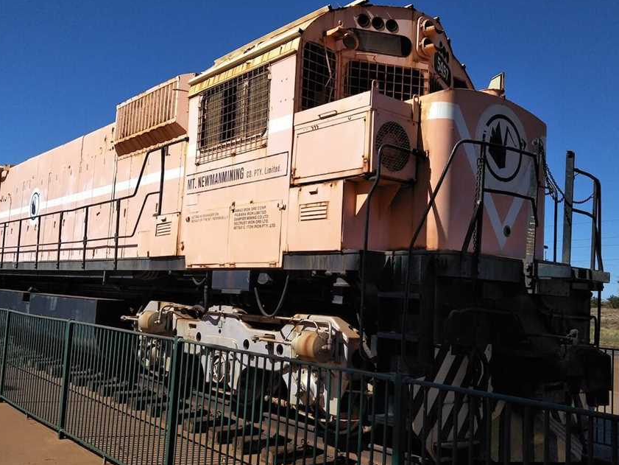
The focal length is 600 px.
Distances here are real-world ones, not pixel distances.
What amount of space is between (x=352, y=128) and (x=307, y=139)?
58 centimetres

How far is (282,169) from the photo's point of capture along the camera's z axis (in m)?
6.04

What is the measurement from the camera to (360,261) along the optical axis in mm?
5161

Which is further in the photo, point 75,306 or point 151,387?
point 75,306

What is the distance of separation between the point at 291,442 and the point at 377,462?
102 cm

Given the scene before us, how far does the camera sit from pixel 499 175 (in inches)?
229

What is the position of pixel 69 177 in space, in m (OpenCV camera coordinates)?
(-4.78, -1.08, 11.93)

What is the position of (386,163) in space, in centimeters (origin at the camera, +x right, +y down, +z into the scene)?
(68, -61, 534)

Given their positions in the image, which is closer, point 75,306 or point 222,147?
point 222,147

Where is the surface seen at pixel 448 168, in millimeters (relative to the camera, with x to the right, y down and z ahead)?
(1223, -563, 5285)

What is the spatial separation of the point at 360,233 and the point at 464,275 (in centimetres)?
100

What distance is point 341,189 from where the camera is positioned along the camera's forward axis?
5.38 m

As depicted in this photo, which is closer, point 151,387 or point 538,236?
point 151,387

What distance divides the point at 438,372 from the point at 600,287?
2316mm

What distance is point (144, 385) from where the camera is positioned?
566cm

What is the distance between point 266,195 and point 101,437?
9.48ft

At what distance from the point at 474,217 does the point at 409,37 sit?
2.38 meters

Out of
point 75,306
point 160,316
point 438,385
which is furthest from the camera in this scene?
point 75,306

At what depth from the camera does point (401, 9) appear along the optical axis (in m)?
6.50

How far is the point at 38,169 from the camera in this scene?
13.5m

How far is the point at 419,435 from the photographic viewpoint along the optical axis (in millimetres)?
4563

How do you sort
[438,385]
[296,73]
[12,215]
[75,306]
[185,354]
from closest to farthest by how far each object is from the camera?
[438,385]
[185,354]
[296,73]
[75,306]
[12,215]

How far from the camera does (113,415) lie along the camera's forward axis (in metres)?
5.87
